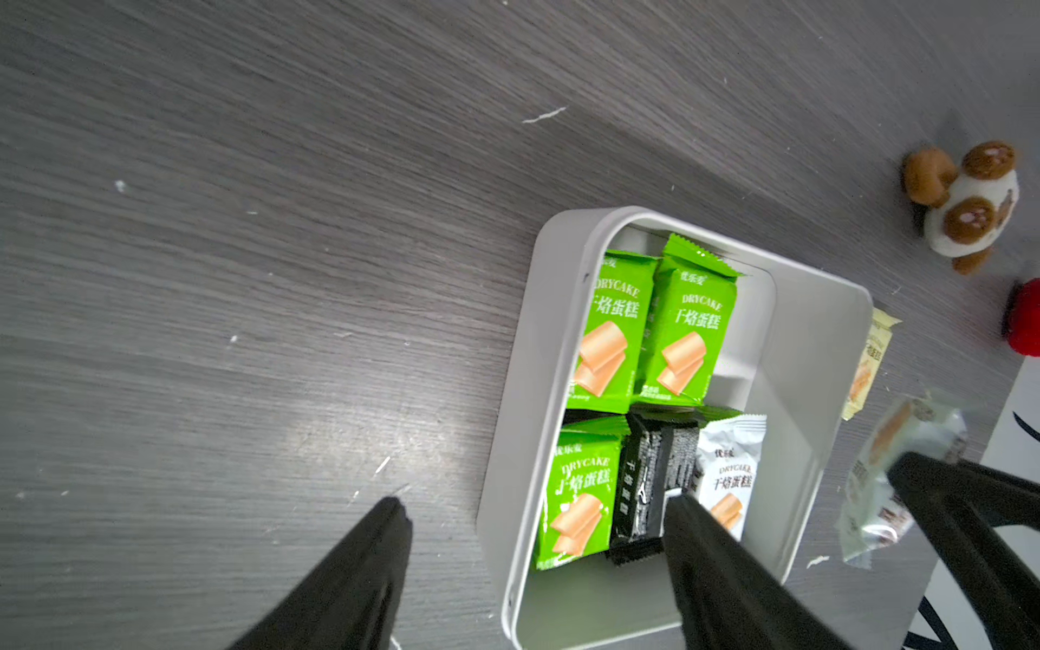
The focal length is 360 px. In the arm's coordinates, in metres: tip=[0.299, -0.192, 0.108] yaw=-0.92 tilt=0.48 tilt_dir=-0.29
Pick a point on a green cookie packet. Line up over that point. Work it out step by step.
Green cookie packet: at (576, 522)
Where the gripper would land: (450, 390)
Offset right in the picture ~ 0.049 m
Offset up in the picture ~ -0.055 m
Picture right, in the arm's axes = (cos(yaw), sin(yaw)) = (cos(-0.92), sin(-0.92)) = (0.606, -0.796)
Picture up, in the arm's axes = (-sin(yaw), cos(yaw)) = (0.796, 0.606)
Move = offset right * picture right + offset up * picture up = 0.049 * (0.606, -0.796) + (-0.055) * (0.796, 0.606) = (-0.014, -0.072) m
New position = tip + move = (0.299, -0.192) + (-0.014, -0.072) = (0.285, -0.264) m
Distance to move = sqrt((-0.014)**2 + (-0.072)**2) = 0.073 m
Already lined up (within 0.02 m)? 0.073 >= 0.02, so no
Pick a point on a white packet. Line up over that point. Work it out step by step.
White packet: at (731, 439)
Where the gripper would land: (450, 390)
Offset right in the picture ~ 0.159 m
Offset up in the picture ~ -0.041 m
Picture right, in the arm's axes = (cos(yaw), sin(yaw)) = (cos(-0.92), sin(-0.92)) = (0.606, -0.796)
Picture up, in the arm's axes = (-sin(yaw), cos(yaw)) = (0.796, 0.606)
Move = offset right * picture right + offset up * picture up = 0.159 * (0.606, -0.796) + (-0.041) * (0.796, 0.606) = (0.064, -0.151) m
New position = tip + move = (0.299, -0.192) + (0.064, -0.151) = (0.363, -0.343) m
Distance to move = sqrt(0.064**2 + (-0.151)**2) = 0.164 m
Already lined up (within 0.02 m)? 0.164 >= 0.02, so no
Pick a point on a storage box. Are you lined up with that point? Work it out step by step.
Storage box: at (799, 323)
Where the gripper would land: (450, 390)
Offset right in the picture ~ 0.219 m
Offset up in the picture ~ 0.019 m
Picture right, in the arm's axes = (cos(yaw), sin(yaw)) = (cos(-0.92), sin(-0.92)) = (0.606, -0.796)
Picture up, in the arm's axes = (-sin(yaw), cos(yaw)) = (0.796, 0.606)
Move = offset right * picture right + offset up * picture up = 0.219 * (0.606, -0.796) + 0.019 * (0.796, 0.606) = (0.148, -0.163) m
New position = tip + move = (0.299, -0.192) + (0.148, -0.163) = (0.447, -0.355) m
Distance to move = sqrt(0.148**2 + (-0.163)**2) = 0.220 m
Lined up (within 0.02 m)? 0.220 >= 0.02, so no
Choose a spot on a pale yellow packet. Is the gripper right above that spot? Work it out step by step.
Pale yellow packet: at (883, 328)
Where the gripper would land: (450, 390)
Offset right in the picture ~ 0.338 m
Offset up in the picture ~ 0.004 m
Picture right, in the arm's axes = (cos(yaw), sin(yaw)) = (cos(-0.92), sin(-0.92)) = (0.606, -0.796)
Picture up, in the arm's axes = (-sin(yaw), cos(yaw)) = (0.796, 0.606)
Move = offset right * picture right + offset up * picture up = 0.338 * (0.606, -0.796) + 0.004 * (0.796, 0.606) = (0.208, -0.267) m
New position = tip + move = (0.299, -0.192) + (0.208, -0.267) = (0.507, -0.459) m
Distance to move = sqrt(0.208**2 + (-0.267)**2) = 0.338 m
Lined up (within 0.02 m)? 0.338 >= 0.02, so no
